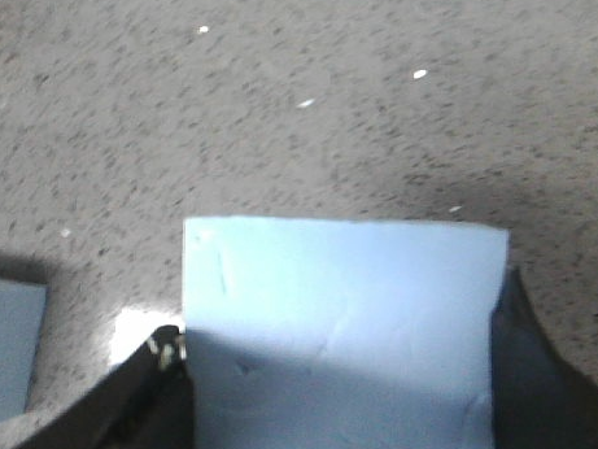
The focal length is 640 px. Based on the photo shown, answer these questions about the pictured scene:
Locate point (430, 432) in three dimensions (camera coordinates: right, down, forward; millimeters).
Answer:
(23, 37, 114)

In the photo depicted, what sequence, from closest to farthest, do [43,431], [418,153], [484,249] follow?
[43,431], [484,249], [418,153]

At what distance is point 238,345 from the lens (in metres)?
0.118

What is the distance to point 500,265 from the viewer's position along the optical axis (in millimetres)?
113

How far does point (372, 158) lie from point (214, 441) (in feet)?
0.603

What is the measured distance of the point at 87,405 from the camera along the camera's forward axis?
8.8 cm

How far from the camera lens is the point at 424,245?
0.113 metres

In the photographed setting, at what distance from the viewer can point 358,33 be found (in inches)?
11.29

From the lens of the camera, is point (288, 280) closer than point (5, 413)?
Yes

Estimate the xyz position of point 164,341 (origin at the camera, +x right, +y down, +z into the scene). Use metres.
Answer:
(-0.022, 0.019, 0.106)

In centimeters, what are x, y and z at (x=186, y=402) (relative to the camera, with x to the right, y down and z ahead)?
(-1.9, 3.0, 11.2)

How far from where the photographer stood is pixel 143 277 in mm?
296

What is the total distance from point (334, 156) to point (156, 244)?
9.1 cm

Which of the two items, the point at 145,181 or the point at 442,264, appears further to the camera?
the point at 145,181

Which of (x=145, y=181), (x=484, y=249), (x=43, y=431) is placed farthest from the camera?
(x=145, y=181)

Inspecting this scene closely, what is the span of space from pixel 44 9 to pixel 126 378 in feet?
0.892

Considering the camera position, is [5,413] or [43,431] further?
[5,413]

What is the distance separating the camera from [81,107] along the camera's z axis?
1.008ft

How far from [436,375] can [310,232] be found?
3.4cm

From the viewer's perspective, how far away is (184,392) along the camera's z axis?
11.1 centimetres

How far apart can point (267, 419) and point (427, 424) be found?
0.028 meters

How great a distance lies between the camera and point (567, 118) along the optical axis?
26.8 centimetres

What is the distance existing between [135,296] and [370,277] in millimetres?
202
